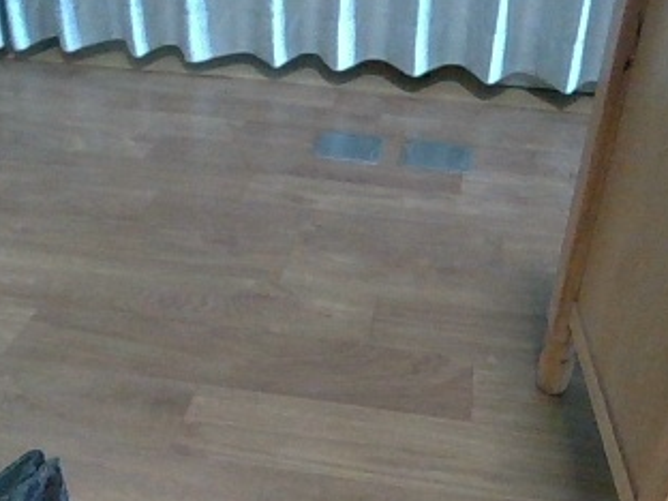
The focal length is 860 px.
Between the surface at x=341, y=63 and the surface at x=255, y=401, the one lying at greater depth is the surface at x=341, y=63.
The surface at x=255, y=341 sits forty-one inches from the camera.
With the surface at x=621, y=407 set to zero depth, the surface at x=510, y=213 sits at twenty-seven inches.
